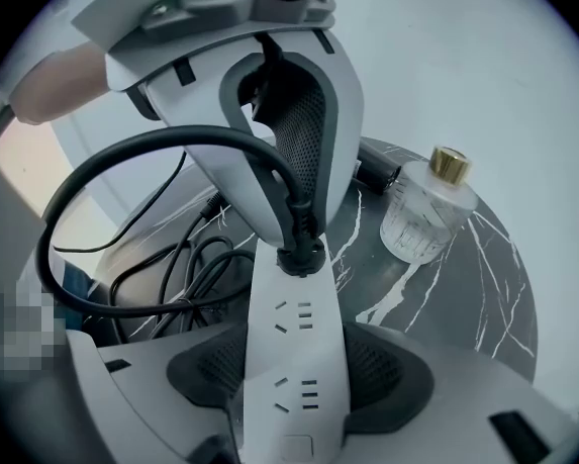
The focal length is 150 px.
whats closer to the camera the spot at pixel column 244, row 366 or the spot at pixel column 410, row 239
the spot at pixel column 244, row 366
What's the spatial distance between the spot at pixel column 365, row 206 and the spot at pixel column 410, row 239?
0.082 m
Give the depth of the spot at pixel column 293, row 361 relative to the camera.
0.064 m
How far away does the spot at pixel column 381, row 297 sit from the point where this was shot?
0.101 m
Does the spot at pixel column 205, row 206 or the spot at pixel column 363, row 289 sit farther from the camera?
the spot at pixel column 205, row 206
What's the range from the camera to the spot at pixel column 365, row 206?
0.176 m
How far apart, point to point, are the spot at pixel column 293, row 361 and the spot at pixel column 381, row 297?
0.083 m
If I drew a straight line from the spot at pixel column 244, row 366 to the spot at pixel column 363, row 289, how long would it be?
0.101 m
